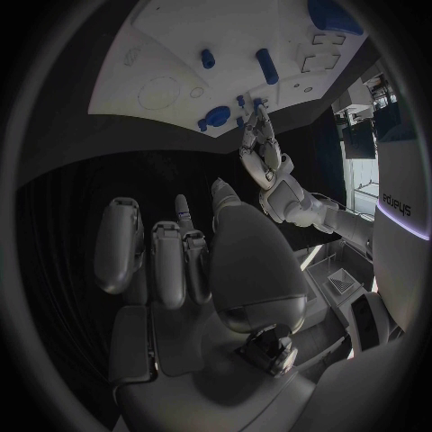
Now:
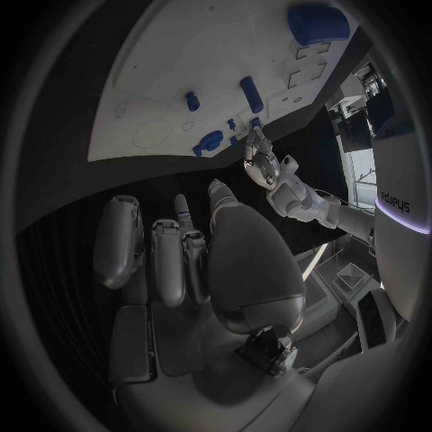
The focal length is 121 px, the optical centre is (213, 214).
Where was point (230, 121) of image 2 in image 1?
[240, 97]
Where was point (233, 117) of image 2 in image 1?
[243, 94]
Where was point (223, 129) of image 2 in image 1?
[232, 105]
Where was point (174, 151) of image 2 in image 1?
[178, 121]
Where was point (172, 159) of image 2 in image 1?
[175, 131]
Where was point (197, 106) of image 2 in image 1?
[212, 64]
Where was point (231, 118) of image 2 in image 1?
[241, 94]
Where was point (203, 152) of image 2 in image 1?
[208, 128]
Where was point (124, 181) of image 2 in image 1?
[123, 147]
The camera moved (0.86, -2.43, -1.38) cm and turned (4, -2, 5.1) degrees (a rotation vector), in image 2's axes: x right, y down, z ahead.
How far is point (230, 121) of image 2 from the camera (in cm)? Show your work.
Match in image 1: (240, 97)
Lens distortion: too large to triangulate
Depth by eye ≈ 22.7 cm
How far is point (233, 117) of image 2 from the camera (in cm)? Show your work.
Match in image 1: (243, 94)
Lens distortion: too large to triangulate
Depth by eye ≈ 22.4 cm
